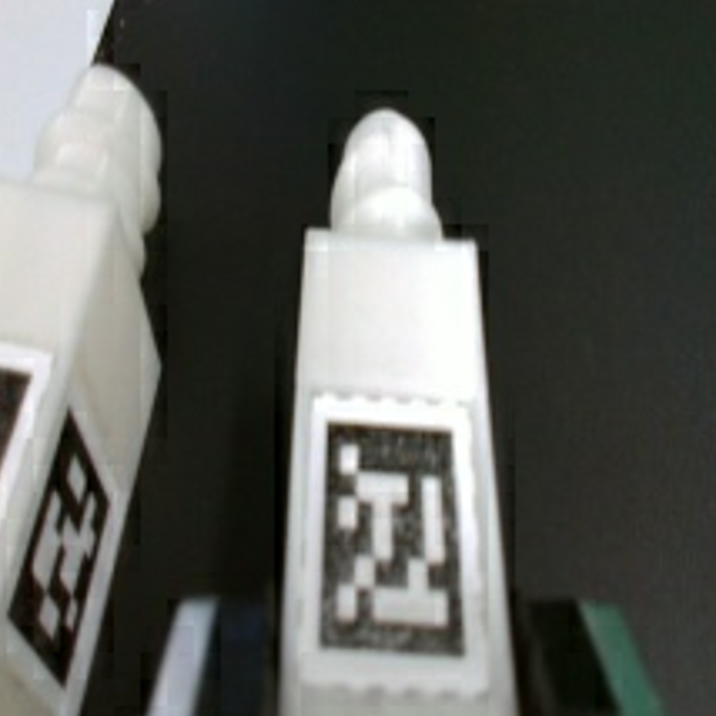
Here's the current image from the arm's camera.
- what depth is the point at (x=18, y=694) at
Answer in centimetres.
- Its depth is about 7 centimetres.
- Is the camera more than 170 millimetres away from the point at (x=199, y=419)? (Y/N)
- N
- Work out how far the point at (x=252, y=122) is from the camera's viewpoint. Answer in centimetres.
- 14 centimetres, roughly.
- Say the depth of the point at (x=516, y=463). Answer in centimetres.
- That's 11 centimetres.
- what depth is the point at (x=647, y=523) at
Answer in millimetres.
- The camera is 107 millimetres from the point at (x=647, y=523).
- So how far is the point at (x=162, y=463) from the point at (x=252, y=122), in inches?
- Just about 2 inches.
